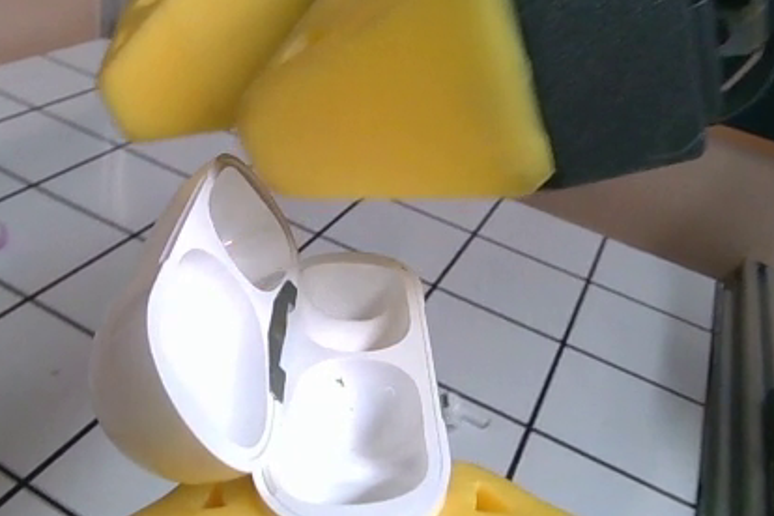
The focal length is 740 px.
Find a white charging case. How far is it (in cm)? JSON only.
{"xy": [272, 365], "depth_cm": 8.8}
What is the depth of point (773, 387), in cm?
51.5
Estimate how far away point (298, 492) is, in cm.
7.6
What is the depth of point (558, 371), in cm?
49.6
